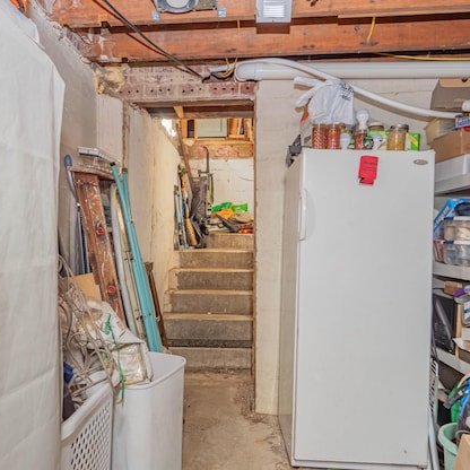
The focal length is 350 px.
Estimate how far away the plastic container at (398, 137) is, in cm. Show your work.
Opposite edges: (398, 125), (398, 151)
Physical span: about 13.6 cm
Span in the image = 151 - 125 = 26 px
Distance = focal length * physical span / span in the image = 350 * 13.6 / 26 = 183.1 cm
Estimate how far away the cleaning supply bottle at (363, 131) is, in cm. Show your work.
Opposite edges: (363, 109), (363, 149)
Physical span: about 21.4 cm
Span in the image = 149 - 109 = 40 px
Distance = focal length * physical span / span in the image = 350 * 21.4 / 40 = 187.2 cm
